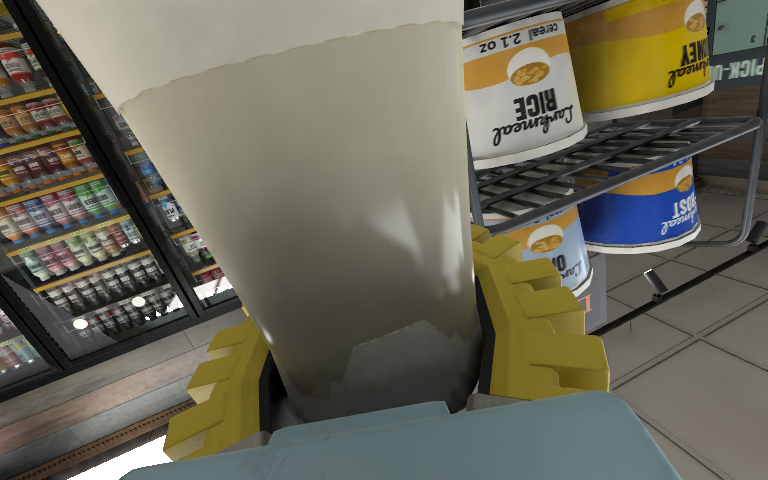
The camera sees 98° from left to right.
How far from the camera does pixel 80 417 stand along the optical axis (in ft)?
6.851

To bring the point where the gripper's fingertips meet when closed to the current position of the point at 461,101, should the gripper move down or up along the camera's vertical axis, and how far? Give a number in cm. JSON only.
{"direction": "up", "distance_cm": 3.2}

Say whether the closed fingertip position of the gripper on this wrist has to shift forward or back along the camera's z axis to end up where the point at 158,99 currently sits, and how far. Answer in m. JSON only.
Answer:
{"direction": "back", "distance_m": 0.097}

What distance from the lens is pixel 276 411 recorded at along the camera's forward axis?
7.7cm

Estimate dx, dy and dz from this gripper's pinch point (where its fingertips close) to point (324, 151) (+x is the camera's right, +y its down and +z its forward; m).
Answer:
(-0.009, -0.021, -0.092)

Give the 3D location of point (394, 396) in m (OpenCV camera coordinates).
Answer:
(0.002, 0.031, 0.066)

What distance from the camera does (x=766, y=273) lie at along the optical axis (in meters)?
2.053

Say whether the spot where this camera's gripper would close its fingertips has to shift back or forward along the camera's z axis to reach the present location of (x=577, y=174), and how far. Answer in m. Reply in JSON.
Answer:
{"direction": "forward", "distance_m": 0.120}

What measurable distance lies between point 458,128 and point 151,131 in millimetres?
47

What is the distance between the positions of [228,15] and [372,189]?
0.091ft

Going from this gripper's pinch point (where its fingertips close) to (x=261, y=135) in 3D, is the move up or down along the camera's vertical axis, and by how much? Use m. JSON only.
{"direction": "up", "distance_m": 0.022}

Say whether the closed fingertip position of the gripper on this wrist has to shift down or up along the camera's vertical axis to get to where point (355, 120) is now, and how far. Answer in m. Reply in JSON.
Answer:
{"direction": "up", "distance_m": 0.025}

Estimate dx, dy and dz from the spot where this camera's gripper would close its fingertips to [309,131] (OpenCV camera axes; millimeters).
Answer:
(-11, -23, -94)

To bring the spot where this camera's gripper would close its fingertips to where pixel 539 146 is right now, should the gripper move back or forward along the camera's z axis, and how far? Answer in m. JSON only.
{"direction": "forward", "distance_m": 0.069}

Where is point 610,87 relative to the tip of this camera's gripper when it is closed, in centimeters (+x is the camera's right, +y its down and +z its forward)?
(16.6, -12.0, 10.5)

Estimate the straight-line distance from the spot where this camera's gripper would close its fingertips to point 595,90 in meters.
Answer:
0.230

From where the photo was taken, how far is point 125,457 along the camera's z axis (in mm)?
2091

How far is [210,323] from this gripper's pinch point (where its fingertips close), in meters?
2.395

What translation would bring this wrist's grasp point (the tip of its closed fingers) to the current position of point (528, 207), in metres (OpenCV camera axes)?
(0.102, -0.031, 0.096)

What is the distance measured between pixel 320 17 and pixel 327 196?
0.023 m
